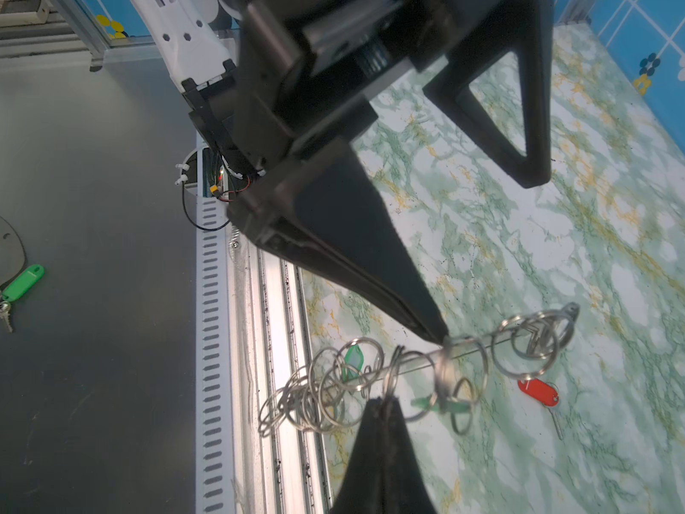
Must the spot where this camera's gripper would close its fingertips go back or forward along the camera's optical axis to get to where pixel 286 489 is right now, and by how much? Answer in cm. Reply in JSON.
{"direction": "forward", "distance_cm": 23.3}

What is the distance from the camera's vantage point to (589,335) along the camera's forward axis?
35.4 cm

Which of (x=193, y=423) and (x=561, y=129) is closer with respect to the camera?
(x=193, y=423)

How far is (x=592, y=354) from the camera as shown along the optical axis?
0.346 metres

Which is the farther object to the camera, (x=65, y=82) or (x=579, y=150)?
(x=65, y=82)

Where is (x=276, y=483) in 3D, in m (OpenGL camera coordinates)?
(-0.068, -0.229, -0.330)

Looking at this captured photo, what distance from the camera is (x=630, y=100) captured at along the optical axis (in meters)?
0.494

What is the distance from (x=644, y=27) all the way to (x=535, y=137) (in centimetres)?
74.4

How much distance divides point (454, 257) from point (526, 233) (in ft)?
0.401

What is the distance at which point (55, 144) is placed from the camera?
0.506 metres

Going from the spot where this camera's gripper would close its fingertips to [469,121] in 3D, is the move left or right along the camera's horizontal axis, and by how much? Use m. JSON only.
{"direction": "right", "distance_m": 0.057}

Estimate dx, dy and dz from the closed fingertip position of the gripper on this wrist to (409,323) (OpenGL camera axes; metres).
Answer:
(0.015, 0.024, -0.016)

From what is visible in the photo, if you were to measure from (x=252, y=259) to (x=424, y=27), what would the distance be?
0.373m

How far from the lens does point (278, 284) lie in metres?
0.407

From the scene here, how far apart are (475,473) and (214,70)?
0.509 m

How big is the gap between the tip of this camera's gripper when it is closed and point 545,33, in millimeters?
147

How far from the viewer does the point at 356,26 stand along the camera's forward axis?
71 millimetres

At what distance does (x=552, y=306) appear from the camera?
0.370 meters

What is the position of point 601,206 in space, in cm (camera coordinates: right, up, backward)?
(42.3, 7.7, -41.8)

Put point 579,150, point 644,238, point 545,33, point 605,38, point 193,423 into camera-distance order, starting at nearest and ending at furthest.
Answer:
point 545,33, point 193,423, point 644,238, point 579,150, point 605,38

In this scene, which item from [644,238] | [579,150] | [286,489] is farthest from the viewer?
[579,150]

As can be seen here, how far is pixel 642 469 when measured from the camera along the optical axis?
30.1cm

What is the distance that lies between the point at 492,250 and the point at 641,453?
28.2cm

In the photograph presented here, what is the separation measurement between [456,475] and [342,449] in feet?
0.427

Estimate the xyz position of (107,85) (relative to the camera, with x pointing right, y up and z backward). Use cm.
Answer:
(-40.0, 28.0, -54.8)

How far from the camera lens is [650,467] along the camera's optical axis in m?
0.300

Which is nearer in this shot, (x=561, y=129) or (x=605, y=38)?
(x=561, y=129)
